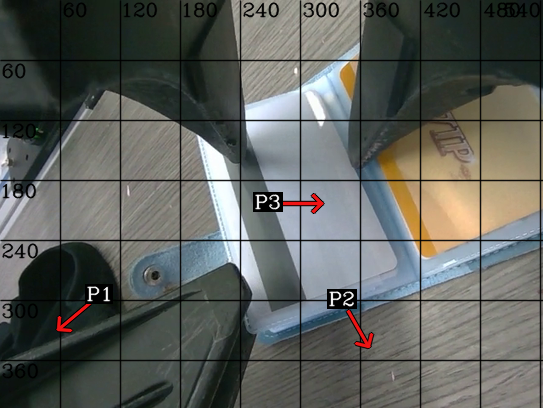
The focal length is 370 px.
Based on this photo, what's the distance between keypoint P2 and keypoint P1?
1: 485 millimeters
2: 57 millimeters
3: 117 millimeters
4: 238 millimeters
4: 238 millimeters
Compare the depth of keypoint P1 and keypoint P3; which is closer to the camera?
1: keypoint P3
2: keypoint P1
1: keypoint P3
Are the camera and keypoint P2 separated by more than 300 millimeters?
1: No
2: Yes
1: No
